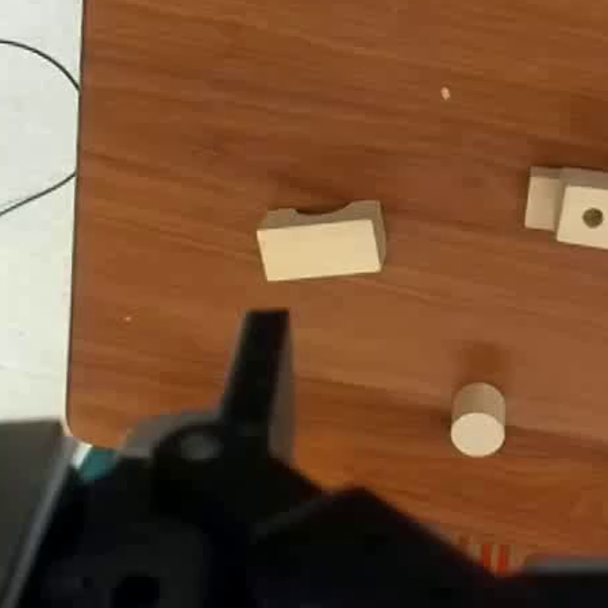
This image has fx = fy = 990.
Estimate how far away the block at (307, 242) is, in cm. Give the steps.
Actual size ≈ 6.6 cm
Edges: (259, 248), (384, 235)
Size in the image = √((384 - 259)² + (248 - 235)²) = 126 px
Depth = focal length · actual size / size in the image = 990 · 6.6 / 126 = 51.9 cm
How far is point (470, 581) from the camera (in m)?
0.086
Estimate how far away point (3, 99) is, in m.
1.470
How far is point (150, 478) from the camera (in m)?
0.111
